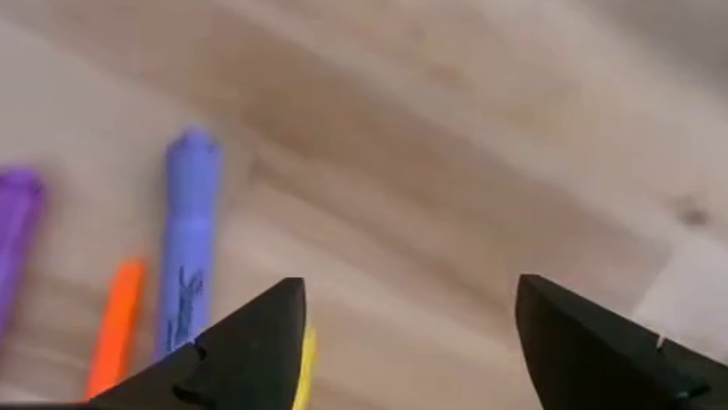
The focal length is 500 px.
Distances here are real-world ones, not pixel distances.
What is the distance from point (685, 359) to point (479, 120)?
0.14 meters

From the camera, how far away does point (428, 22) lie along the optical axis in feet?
0.59

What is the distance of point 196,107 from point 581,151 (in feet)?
0.49

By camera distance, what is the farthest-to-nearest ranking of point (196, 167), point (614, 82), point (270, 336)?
point (614, 82)
point (196, 167)
point (270, 336)

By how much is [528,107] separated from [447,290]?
82mm

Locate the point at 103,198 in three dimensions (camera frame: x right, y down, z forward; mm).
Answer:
(-97, -3, 185)

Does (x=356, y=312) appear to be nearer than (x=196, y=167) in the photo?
No

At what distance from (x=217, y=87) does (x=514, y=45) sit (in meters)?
0.11

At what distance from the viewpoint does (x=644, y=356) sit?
0.07 metres

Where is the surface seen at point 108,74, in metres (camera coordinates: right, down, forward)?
(-0.088, -0.045, 0.173)

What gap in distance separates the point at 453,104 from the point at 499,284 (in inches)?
3.19

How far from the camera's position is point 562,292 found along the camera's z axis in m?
0.10

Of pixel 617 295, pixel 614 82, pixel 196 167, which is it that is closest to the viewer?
pixel 196 167

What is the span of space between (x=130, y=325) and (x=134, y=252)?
0.096 feet

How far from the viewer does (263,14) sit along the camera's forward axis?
0.17 metres

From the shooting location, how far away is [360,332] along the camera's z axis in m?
0.22

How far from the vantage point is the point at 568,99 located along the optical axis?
0.20 metres

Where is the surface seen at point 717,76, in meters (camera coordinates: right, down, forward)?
(0.143, -0.052, 0.199)

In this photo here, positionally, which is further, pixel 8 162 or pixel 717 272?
pixel 717 272

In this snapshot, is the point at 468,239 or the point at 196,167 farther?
the point at 468,239

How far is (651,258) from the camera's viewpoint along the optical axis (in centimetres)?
22.1

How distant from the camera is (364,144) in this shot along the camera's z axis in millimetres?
191

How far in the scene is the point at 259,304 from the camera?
9.1cm
